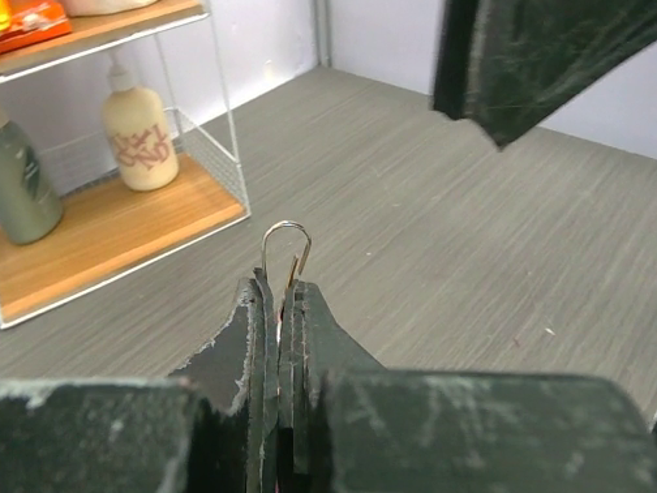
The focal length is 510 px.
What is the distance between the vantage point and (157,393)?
0.034 meters

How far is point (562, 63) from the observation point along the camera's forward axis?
0.107 m

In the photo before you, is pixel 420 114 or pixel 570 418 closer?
pixel 570 418

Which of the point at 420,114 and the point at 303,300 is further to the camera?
the point at 420,114

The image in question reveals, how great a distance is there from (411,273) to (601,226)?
0.226 meters

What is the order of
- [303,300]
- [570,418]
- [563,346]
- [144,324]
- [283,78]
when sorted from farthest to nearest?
[283,78] > [144,324] > [563,346] > [303,300] > [570,418]

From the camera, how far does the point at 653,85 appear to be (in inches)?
25.66

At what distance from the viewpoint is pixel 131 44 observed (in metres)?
0.677

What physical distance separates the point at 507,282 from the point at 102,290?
42.4 centimetres

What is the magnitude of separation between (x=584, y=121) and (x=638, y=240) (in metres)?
0.236

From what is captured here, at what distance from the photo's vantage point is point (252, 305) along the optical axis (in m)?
0.116

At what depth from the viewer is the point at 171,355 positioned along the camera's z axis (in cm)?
47.3

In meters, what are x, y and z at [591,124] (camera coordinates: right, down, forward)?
(0.361, -0.168, 0.721)

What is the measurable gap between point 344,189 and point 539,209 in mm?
232

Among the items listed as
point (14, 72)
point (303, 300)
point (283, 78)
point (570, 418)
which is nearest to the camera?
point (570, 418)

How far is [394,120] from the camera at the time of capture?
792mm

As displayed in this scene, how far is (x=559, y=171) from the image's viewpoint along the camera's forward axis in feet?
2.187

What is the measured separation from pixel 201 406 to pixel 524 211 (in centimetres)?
62.1

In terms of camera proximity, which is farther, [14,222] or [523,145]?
[523,145]

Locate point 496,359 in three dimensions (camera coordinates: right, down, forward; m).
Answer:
(0.144, 0.098, 0.455)

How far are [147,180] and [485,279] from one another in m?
0.426

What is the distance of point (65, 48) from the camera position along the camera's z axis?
41.8 cm

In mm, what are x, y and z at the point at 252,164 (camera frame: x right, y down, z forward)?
(-109, -115, 718)
